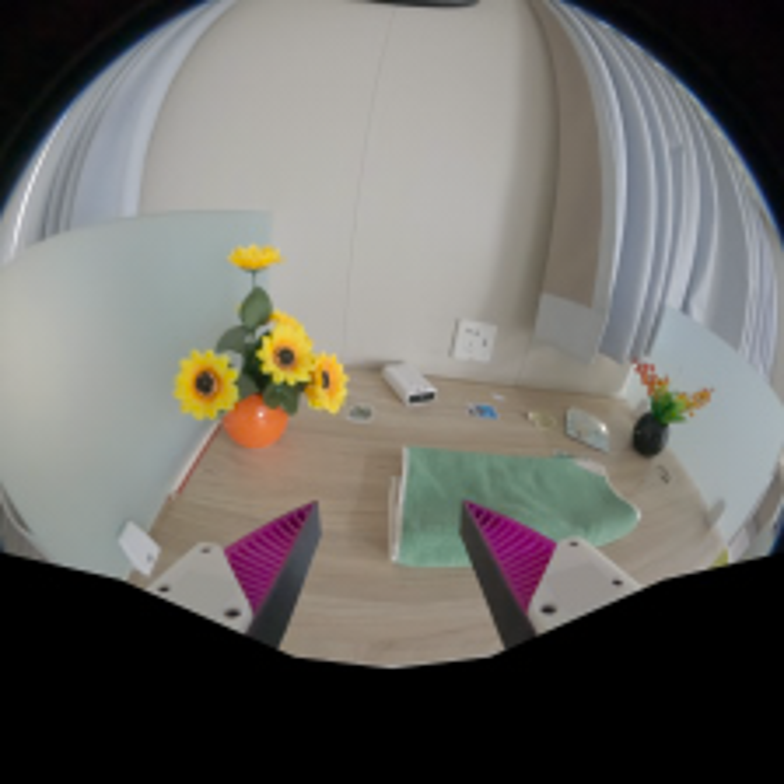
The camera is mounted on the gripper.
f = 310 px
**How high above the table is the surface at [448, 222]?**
roughly 33.6 centimetres

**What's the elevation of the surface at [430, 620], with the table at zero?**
roughly 0.0 centimetres

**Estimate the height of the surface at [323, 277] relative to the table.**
roughly 19.4 centimetres

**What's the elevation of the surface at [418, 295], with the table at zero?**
roughly 17.6 centimetres

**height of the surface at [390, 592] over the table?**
roughly 0.0 centimetres

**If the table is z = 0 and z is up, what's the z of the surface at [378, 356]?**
roughly 3.2 centimetres

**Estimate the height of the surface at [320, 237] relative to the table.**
roughly 27.5 centimetres

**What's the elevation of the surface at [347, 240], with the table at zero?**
roughly 27.2 centimetres

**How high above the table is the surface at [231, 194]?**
roughly 37.2 centimetres

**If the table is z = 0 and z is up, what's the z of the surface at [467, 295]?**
roughly 19.3 centimetres

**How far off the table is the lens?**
roughly 30.4 centimetres

